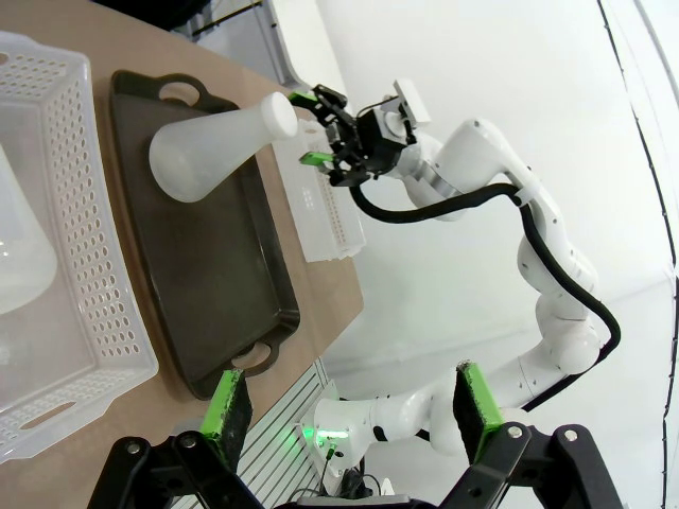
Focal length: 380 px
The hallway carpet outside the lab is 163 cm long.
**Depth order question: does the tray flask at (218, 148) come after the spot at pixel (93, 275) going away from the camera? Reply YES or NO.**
YES

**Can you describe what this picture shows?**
A white robot arm with a black gripper reaches toward a frosted conical flask over a dark tray on a brown table, with white plastic baskets nearby and another gripper's fingers in the foreground.

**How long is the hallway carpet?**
The hallway carpet is 163 cm long.

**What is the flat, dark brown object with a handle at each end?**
A serving tray

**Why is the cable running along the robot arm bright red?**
The cable running along the robot arm is black, not red.

